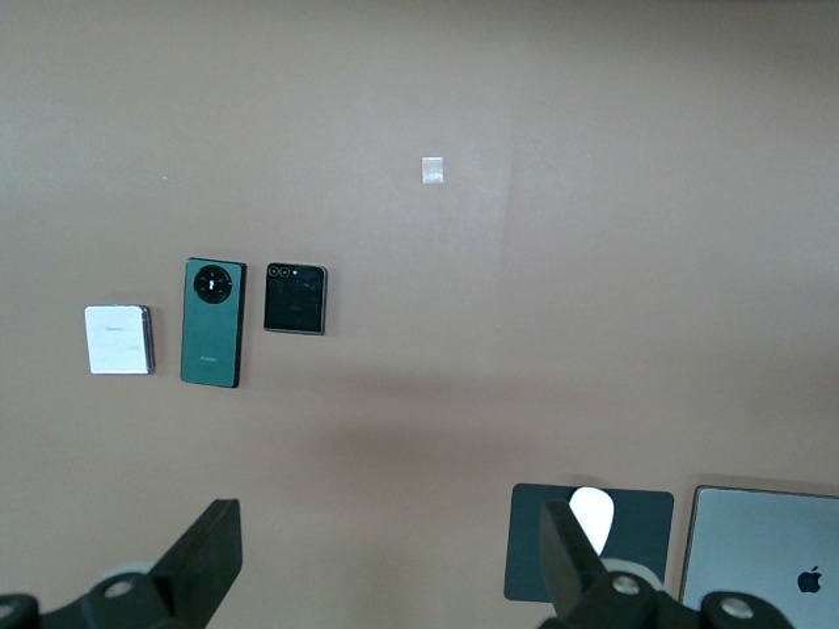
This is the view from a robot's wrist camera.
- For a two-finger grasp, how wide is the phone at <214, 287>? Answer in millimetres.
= 74
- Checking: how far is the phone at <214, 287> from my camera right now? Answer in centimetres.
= 61.5
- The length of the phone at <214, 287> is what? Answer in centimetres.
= 15.4
